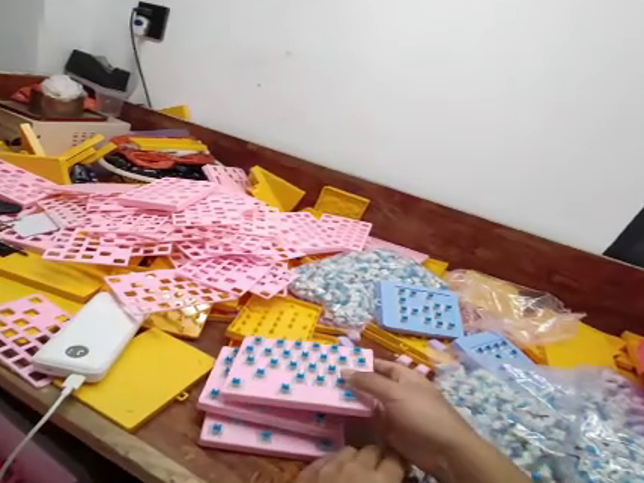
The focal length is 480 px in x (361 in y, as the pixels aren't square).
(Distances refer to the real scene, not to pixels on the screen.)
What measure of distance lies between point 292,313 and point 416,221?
393 mm

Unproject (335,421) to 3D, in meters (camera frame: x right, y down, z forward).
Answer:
(0.012, 0.227, 0.463)

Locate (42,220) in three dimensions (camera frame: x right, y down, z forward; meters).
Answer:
(-0.409, -0.040, 0.668)

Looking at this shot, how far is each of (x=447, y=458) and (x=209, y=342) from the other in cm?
32.9

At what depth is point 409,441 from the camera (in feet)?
1.297

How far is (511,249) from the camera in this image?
2.999 ft

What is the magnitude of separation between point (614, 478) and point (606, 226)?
612 mm

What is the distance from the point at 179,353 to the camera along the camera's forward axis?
53.4 cm

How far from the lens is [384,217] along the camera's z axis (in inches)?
38.14

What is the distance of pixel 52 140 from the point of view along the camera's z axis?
947 millimetres

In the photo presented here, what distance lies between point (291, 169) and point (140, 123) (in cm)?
41.4

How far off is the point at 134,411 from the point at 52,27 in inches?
44.78

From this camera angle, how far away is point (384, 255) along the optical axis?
0.810 m

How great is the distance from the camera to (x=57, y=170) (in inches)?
29.53

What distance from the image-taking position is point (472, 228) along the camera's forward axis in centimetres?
90.6

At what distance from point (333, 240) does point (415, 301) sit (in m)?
0.205

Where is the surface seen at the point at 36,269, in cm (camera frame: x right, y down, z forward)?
(-36.3, 4.7, 58.1)

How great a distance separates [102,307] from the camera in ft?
1.754
